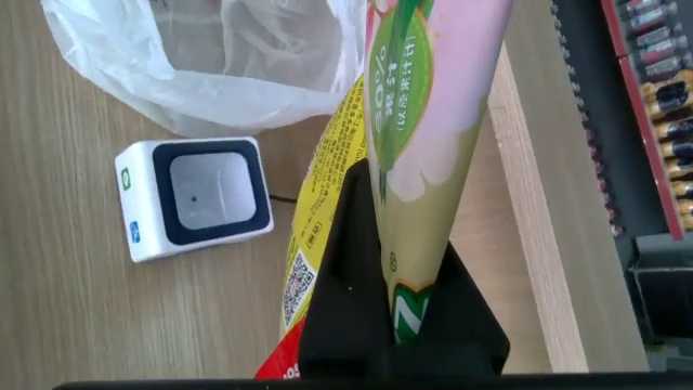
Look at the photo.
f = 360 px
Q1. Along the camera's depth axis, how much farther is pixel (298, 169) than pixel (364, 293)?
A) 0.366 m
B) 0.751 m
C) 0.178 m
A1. A

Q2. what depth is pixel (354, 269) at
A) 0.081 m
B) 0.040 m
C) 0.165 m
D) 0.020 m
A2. A

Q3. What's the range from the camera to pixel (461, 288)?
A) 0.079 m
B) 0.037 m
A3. A

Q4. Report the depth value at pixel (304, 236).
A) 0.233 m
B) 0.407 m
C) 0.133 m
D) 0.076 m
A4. C

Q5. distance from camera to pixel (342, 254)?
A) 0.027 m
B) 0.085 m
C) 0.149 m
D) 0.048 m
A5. B

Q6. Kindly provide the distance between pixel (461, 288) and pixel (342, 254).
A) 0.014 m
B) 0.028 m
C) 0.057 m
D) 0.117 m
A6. B

